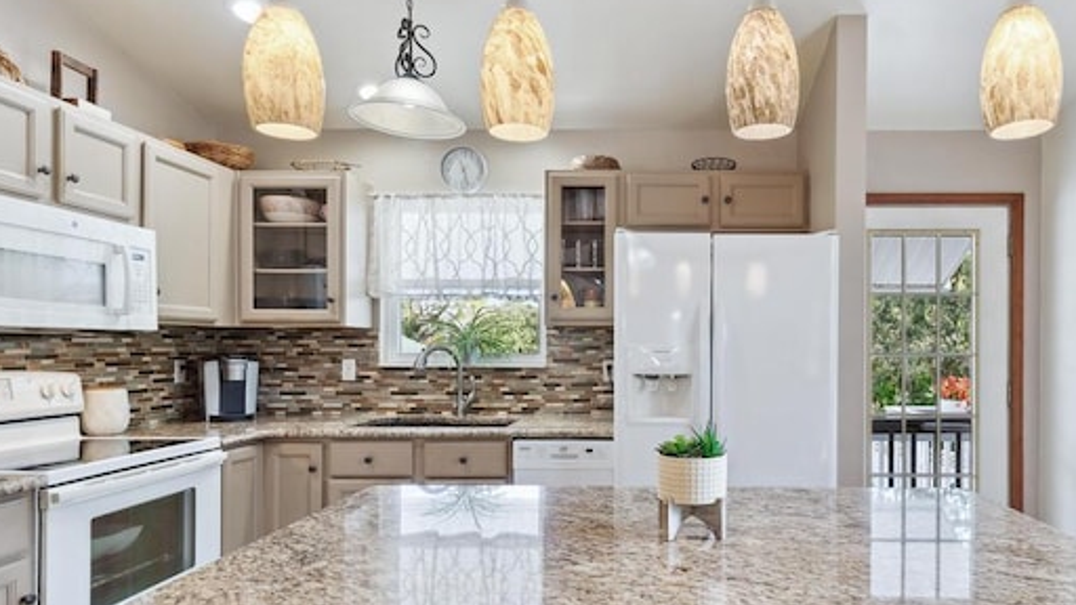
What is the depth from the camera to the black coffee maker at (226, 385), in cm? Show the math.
Opposite edges: (230, 357), (230, 420)
Actual span across the line of sight ≈ 31.5 cm
Apparent span = 420 - 357 = 63 px
Focal length ≈ 720 px
Distance from the camera = focal length · actual span / apparent span = 720 · 31.5 / 63 = 360.0 cm
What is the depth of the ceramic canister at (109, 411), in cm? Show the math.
Opposite edges: (105, 385), (105, 436)
Actual span across the line of sight ≈ 20.2 cm
Apparent span = 436 - 385 = 51 px
Distance from the camera = focal length · actual span / apparent span = 720 · 20.2 / 51 = 285.2 cm
